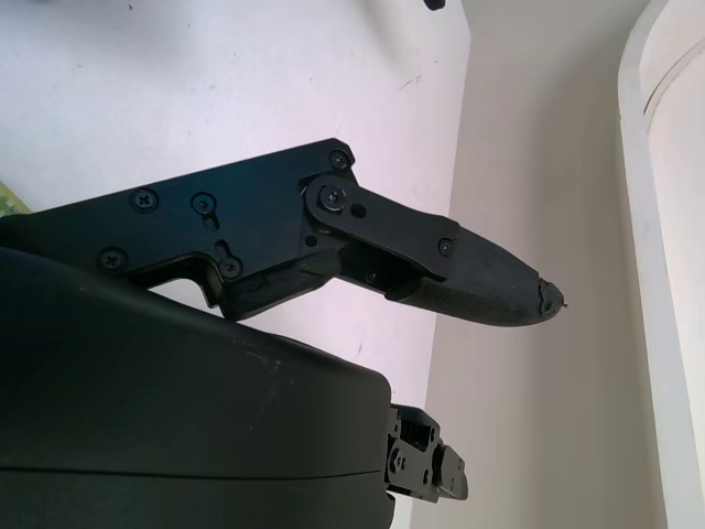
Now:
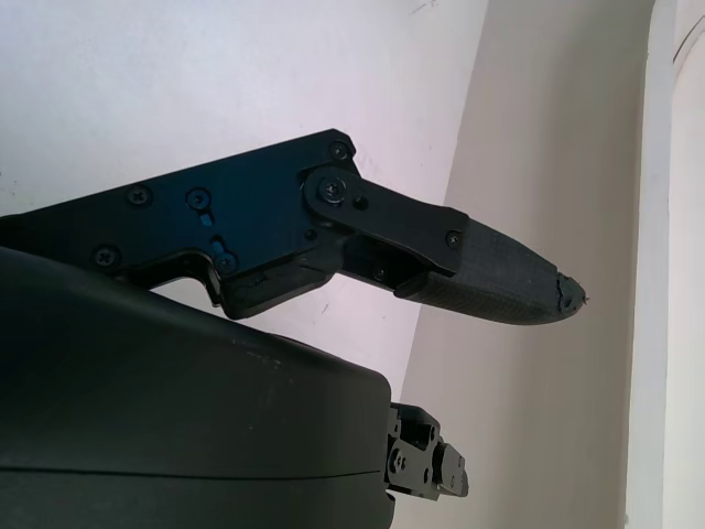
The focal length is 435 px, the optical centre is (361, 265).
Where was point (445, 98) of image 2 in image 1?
[434, 163]
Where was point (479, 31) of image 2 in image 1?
[459, 100]
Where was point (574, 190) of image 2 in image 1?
[569, 244]
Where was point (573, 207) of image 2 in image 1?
[571, 261]
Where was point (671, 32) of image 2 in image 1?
[638, 93]
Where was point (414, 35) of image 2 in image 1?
[402, 107]
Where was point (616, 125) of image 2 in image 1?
[601, 179]
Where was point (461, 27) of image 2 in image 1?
[442, 97]
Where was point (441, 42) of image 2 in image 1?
[426, 112]
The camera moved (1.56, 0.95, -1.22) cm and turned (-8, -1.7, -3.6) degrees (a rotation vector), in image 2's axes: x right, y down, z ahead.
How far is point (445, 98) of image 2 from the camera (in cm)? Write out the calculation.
Match in image 1: (434, 163)
Lens distortion: small
Without the rotation = (434, 163) rotated by (8, 1.7, 3.6) degrees = (459, 101)
Disparity in x = 459 - 445 = 14 px
Pixels from centre = 459 - 361 = 98 px
Depth = (focal length * move right - pixels from centre * move ahead) / disparity = (435 * 1.56 - 98 * (-1.22)) / 14 = (678.6 - (-119.56)) / 14 = 798.16 / 14 = 57.0 cm
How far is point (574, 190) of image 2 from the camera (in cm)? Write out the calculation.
Match in image 1: (569, 244)
Lens distortion: small
Without the rotation = (569, 244) rotated by (8, 1.7, 3.6) degrees = (591, 196)
Disparity in x = 591 - 574 = 17 px
Pixels from centre = 591 - 361 = 230 px
Depth = (focal length * move right - pixels from centre * move ahead) / disparity = (435 * 1.56 - 230 * (-1.22)) / 17 = (678.6 - (-280.6)) / 17 = 959.2 / 17 = 56.4 cm
